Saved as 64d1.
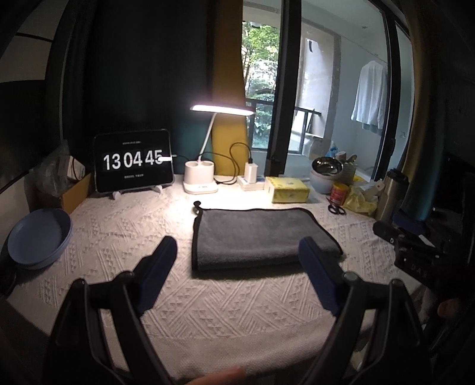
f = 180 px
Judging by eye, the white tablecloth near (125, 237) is 31.2 centimetres from the camera.
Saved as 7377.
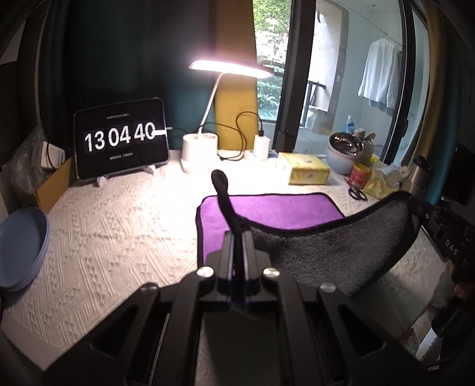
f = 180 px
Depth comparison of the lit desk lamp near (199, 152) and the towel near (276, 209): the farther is the lit desk lamp.
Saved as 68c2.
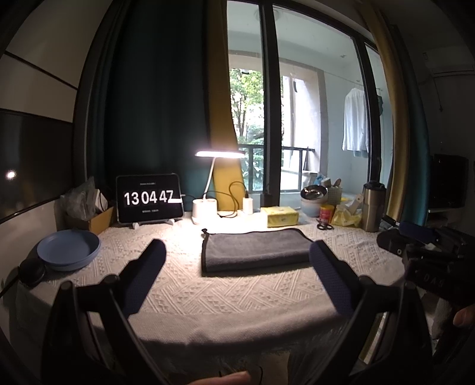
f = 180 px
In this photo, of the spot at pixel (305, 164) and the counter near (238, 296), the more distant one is the spot at pixel (305, 164).
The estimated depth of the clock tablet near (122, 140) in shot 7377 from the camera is 36.8 centimetres.
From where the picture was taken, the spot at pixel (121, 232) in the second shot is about 25.0 centimetres away.
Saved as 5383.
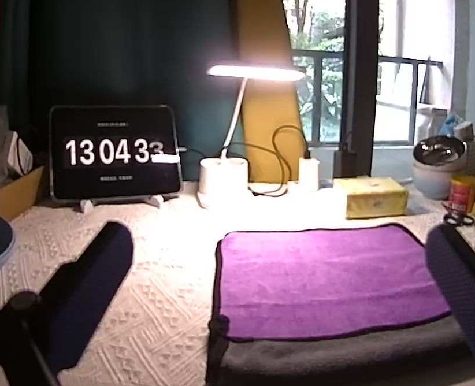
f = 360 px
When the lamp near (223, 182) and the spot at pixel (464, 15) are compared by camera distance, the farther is the spot at pixel (464, 15).
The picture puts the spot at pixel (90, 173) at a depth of 60.8 centimetres.
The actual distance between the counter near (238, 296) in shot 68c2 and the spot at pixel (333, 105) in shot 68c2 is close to 285.1 centimetres.
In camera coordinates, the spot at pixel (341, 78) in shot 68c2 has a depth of 213.0 centimetres.
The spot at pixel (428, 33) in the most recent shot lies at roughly 227.6 centimetres from the camera.
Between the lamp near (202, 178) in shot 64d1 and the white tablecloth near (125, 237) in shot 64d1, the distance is 30.5 centimetres.
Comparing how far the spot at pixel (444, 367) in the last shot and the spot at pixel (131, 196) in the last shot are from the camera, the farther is the spot at pixel (131, 196) in the last shot.
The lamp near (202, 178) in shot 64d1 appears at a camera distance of 55.7 centimetres.
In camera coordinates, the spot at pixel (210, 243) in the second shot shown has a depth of 26.1 centimetres.
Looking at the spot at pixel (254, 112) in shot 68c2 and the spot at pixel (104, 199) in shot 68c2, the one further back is the spot at pixel (254, 112) in shot 68c2.
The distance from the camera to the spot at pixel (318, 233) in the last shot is 54.3 centimetres.
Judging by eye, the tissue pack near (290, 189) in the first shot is 51.1 centimetres from the camera.
